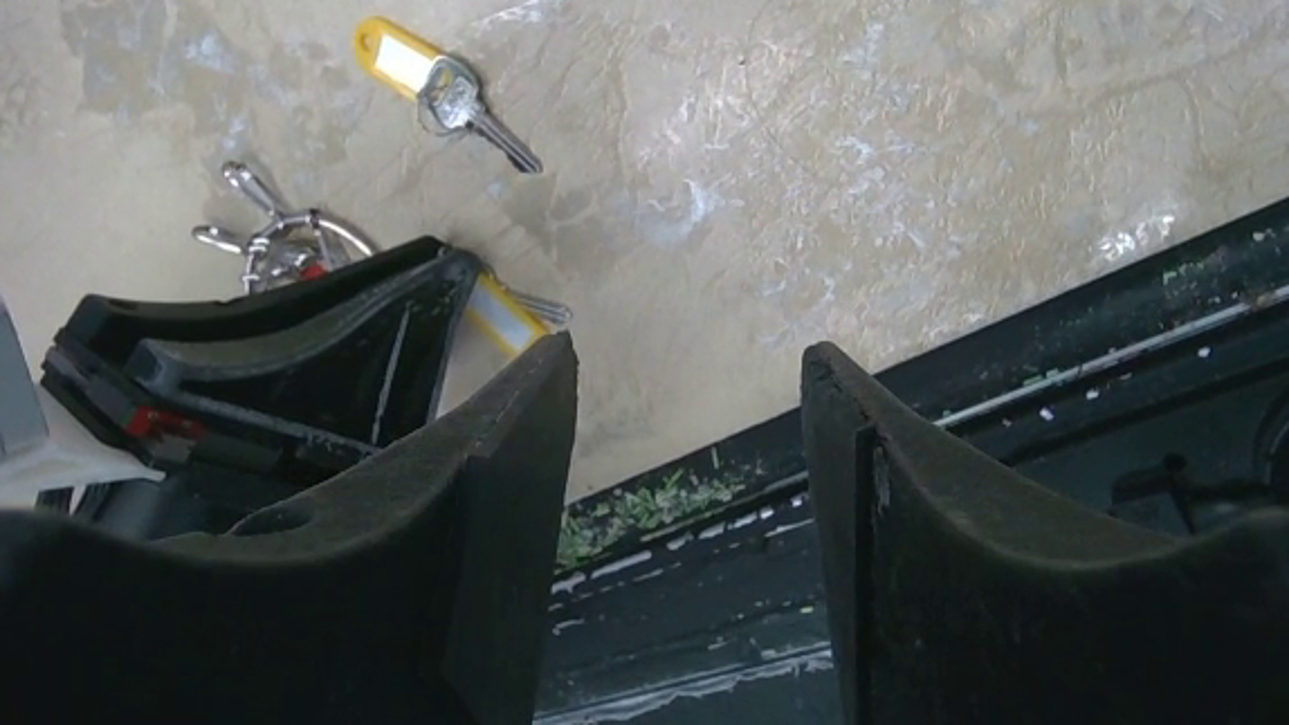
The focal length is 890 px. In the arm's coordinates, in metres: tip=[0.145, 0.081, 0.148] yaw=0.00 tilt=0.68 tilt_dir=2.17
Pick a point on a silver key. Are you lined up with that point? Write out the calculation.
Silver key: at (450, 99)
Where the gripper would land if lowered straight down: (884, 182)
Error right in the image ≈ -0.158 m
Error up in the image ≈ 0.018 m
Image right, in the arm's axes = (cos(yaw), sin(yaw)) = (cos(0.00), sin(0.00)) = (1.000, 0.000)
Image up, in the arm's axes = (-sin(yaw), cos(yaw)) = (0.000, 1.000)
Move = error right × image right + error up × image up = -0.158 × (1.000, 0.000) + 0.018 × (0.000, 1.000) = (-0.158, 0.018) m
New position = tip + move = (0.145, 0.081) + (-0.158, 0.018) = (-0.013, 0.099) m
Length of the move = √((-0.158)² + 0.018²) = 0.159 m
Lined up (within 0.02 m)? 0.159 ≥ 0.02, so no
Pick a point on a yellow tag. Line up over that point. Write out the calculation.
Yellow tag: at (391, 54)
Where the gripper would land if lowered straight down: (884, 182)
Error right in the image ≈ -0.183 m
Error up in the image ≈ 0.033 m
Image right, in the arm's axes = (cos(yaw), sin(yaw)) = (cos(0.00), sin(0.00)) = (1.000, 0.000)
Image up, in the arm's axes = (-sin(yaw), cos(yaw)) = (0.000, 1.000)
Move = error right × image right + error up × image up = -0.183 × (1.000, 0.000) + 0.033 × (0.000, 1.000) = (-0.183, 0.033) m
New position = tip + move = (0.145, 0.081) + (-0.183, 0.033) = (-0.038, 0.114) m
Length of the move = √((-0.183)² + 0.033²) = 0.186 m
Already lined up (within 0.02 m)? 0.186 ≥ 0.02, so no
